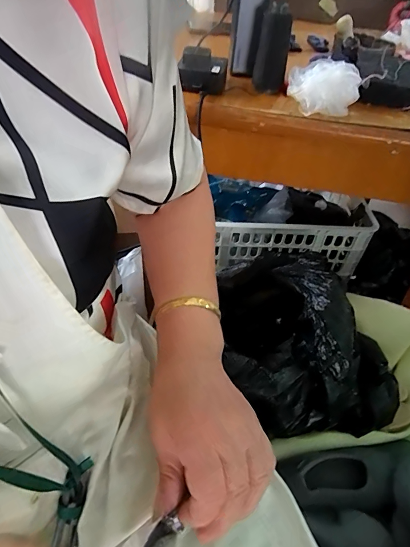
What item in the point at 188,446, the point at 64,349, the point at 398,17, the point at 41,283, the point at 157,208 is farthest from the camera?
the point at 398,17

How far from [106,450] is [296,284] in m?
0.446

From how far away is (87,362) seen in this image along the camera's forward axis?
0.788ft

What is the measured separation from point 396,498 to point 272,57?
2.399 ft

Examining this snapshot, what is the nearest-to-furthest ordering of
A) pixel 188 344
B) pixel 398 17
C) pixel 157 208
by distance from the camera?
pixel 188 344 → pixel 157 208 → pixel 398 17

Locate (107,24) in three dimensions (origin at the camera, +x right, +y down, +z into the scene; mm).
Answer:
(-51, -130, 195)

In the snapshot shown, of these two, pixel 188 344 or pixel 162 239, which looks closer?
pixel 188 344

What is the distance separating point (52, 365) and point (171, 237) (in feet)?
0.576

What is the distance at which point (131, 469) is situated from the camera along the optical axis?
1.039 feet

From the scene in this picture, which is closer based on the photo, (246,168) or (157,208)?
(157,208)

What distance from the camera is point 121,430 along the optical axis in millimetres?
329

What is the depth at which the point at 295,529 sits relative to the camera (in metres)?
0.299

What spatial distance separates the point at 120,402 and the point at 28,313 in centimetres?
16.9

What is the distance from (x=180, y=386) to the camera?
283mm

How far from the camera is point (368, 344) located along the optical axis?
73.4cm

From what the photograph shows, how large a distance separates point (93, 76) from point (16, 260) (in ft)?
0.326

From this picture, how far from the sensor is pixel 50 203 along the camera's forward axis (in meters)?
0.197

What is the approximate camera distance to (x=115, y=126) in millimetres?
204

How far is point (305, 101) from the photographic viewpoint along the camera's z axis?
0.522 meters

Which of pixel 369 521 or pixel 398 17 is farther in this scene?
pixel 398 17

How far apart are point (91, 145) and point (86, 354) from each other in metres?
0.125

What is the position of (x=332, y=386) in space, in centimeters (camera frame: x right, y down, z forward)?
(20.5, 18.2, 60.6)

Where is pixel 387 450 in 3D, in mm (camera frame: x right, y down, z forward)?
(326, 316, 669)
